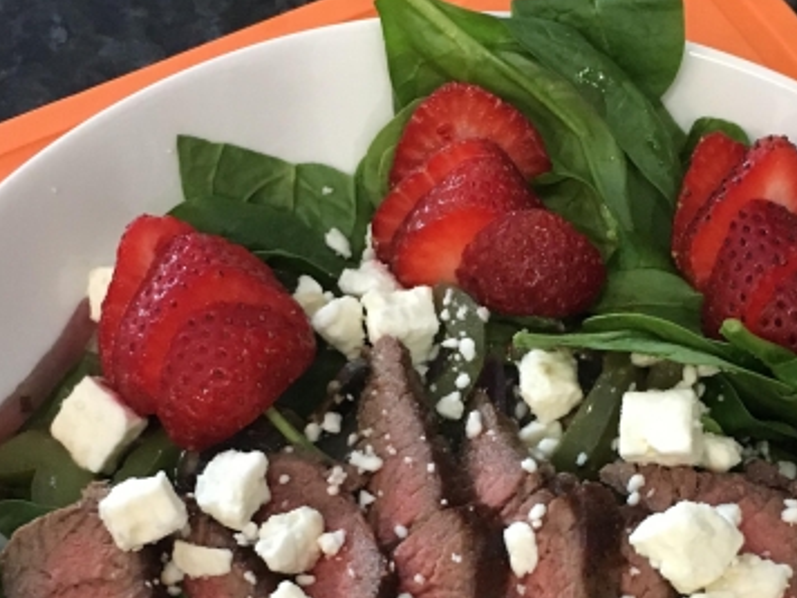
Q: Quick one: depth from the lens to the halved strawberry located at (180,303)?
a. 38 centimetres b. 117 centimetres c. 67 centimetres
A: a. 38 centimetres
